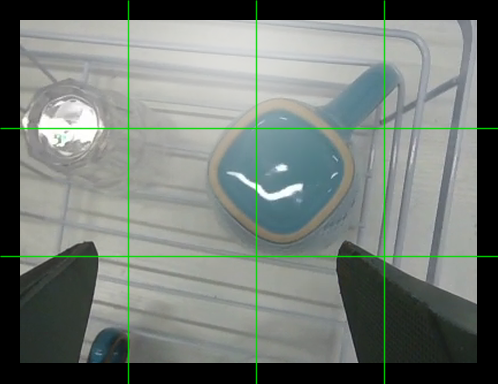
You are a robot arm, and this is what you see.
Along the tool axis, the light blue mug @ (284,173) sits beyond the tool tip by 3cm.
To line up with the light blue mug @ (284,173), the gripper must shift right.
